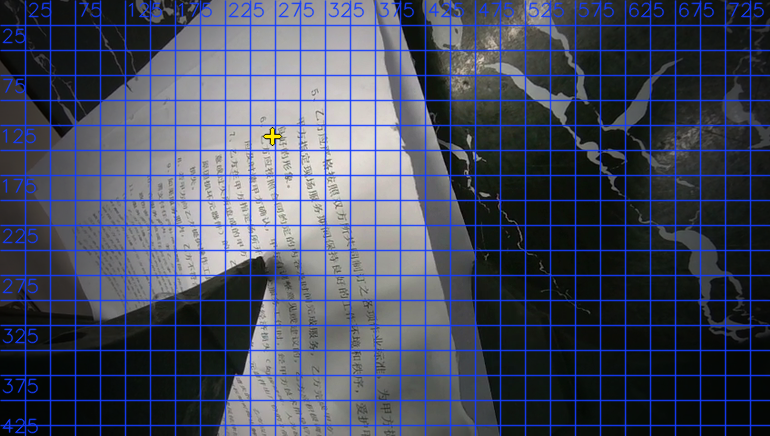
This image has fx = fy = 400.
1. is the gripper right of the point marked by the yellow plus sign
yes
